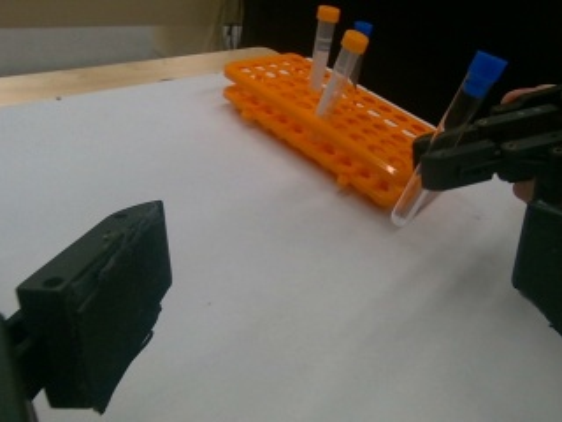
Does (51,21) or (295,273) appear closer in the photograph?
(295,273)

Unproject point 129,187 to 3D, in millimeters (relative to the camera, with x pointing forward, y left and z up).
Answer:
(315, 122, 19)

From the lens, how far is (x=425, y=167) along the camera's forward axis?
0.215 metres

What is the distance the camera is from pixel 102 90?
0.421 metres

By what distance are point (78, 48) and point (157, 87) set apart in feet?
5.887

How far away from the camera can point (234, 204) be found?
32.4 centimetres

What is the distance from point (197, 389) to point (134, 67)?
454mm

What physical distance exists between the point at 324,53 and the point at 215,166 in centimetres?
16.4

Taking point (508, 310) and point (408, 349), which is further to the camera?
point (508, 310)

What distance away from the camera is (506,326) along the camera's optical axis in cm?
28.0

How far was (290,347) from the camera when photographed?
9.27 inches

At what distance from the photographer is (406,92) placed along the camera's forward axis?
1.148 meters

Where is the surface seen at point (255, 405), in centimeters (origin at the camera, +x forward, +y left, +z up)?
(20.6, 1.3, -10.5)

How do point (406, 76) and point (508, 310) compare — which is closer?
point (508, 310)

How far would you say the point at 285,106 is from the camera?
382mm

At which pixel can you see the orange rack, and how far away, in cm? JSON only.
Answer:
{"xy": [343, 132], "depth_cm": 35.6}

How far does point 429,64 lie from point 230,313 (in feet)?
3.473

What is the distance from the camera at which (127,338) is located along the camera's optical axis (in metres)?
0.078
